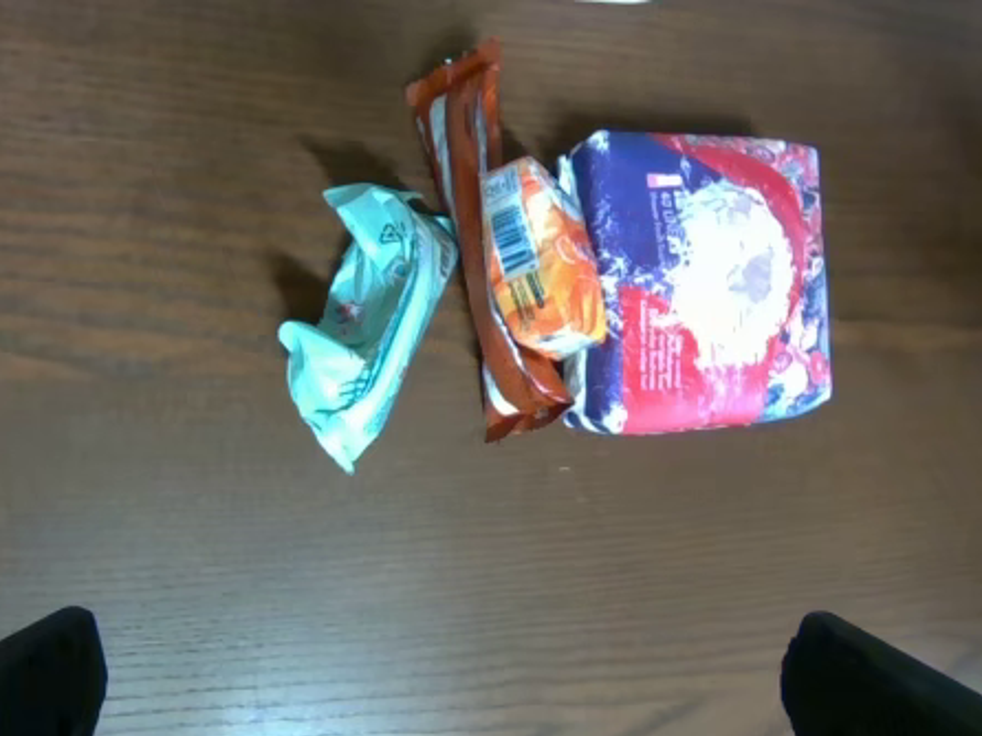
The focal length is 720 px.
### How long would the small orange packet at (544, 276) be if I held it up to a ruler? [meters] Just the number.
0.081

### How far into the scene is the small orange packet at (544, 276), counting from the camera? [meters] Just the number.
0.278

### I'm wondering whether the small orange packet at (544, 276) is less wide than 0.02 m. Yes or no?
No.

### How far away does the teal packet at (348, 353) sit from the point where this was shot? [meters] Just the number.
0.278

